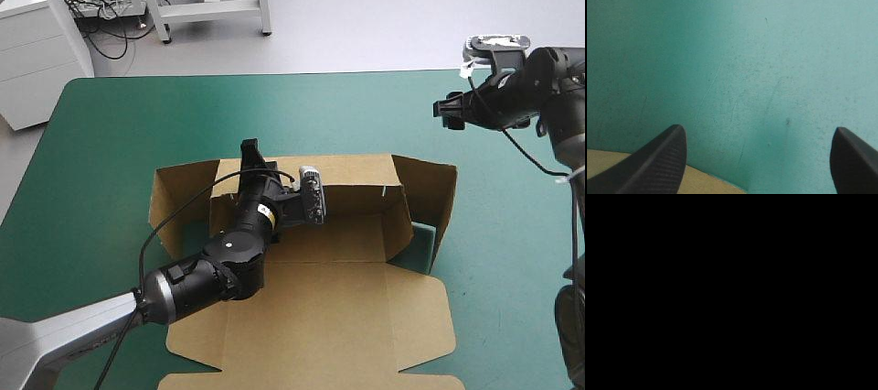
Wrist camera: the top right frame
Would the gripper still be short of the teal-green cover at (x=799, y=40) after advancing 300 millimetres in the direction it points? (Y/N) N
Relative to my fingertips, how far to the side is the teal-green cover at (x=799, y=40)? right 2.3 inches
